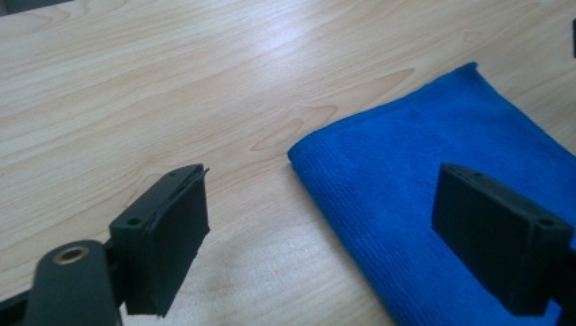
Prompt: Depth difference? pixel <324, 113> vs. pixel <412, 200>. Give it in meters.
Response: approximately 0.04 m

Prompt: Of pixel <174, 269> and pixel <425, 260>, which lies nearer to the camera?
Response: pixel <174, 269>

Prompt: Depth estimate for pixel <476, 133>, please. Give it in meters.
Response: approximately 0.18 m

